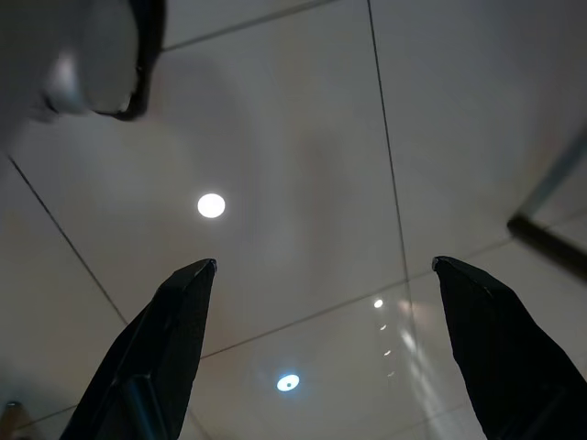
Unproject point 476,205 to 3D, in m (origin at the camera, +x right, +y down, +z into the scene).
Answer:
(0.441, -0.023, 0.896)

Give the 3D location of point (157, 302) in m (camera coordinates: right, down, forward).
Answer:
(-0.030, 0.019, 0.083)

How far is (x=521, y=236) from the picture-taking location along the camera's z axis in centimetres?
90.7

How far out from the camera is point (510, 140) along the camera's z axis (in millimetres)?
857

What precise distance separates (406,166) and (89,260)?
683 millimetres

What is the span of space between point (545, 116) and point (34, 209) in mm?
1069

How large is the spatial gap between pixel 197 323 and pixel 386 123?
0.74 meters

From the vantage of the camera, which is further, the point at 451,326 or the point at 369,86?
the point at 369,86

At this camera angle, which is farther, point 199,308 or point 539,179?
point 539,179

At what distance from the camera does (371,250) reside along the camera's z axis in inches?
34.38

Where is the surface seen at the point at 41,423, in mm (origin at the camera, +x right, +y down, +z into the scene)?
(-574, 475, 846)

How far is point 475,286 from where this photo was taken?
9.0cm

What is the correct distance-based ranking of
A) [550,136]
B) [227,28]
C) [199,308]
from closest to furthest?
[199,308] → [227,28] → [550,136]

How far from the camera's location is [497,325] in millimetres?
79

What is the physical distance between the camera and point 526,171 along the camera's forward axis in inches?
35.22

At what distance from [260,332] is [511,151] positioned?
0.73 meters

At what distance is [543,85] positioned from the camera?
819mm

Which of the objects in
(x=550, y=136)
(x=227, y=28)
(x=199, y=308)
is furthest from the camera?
(x=550, y=136)

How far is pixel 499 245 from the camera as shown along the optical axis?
961 millimetres

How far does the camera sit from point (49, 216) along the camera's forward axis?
678 mm

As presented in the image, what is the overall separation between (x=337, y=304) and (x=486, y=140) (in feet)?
1.69

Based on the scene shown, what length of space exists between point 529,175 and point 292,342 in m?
0.71

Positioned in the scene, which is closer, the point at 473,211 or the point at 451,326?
the point at 451,326
